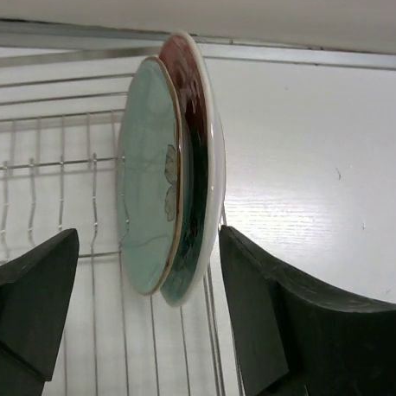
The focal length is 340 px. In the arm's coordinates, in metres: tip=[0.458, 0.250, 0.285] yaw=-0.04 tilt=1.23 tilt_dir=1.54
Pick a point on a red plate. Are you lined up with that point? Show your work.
Red plate: at (189, 93)
Where the gripper would land if lowered vertically: (160, 270)
Error right in the image: about 0.024 m
Error up in the image: about 0.116 m
Image right, in the arm's axes = (cos(yaw), sin(yaw)) = (cos(-0.04), sin(-0.04)) = (0.999, -0.040)
Image up, in the arm's axes = (-sin(yaw), cos(yaw)) = (0.040, 0.999)
Move = error right * image right + error up * image up = 0.024 * (0.999, -0.040) + 0.116 * (0.040, 0.999) = (0.029, 0.115) m
Target = tip + move = (0.458, 0.250) + (0.029, 0.115) = (0.487, 0.365) m
Length of the move = sqrt(0.029^2 + 0.115^2) = 0.119 m
Lined up (within 0.02 m)? 0.119 >= 0.02, so no
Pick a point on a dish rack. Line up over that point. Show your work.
Dish rack: at (12, 171)
Where the gripper would land if lowered vertically: (160, 270)
Error right in the image: about -0.191 m
Error up in the image: about 0.141 m
Image right, in the arm's axes = (cos(yaw), sin(yaw)) = (cos(-0.04), sin(-0.04)) = (0.999, -0.040)
Image up, in the arm's axes = (-sin(yaw), cos(yaw)) = (0.040, 0.999)
Move = error right * image right + error up * image up = -0.191 * (0.999, -0.040) + 0.141 * (0.040, 0.999) = (-0.185, 0.148) m
Target = tip + move = (0.458, 0.250) + (-0.185, 0.148) = (0.273, 0.398) m
Length of the move = sqrt((-0.185)^2 + 0.148^2) = 0.237 m
Lined up already (within 0.02 m)? 0.237 >= 0.02, so no
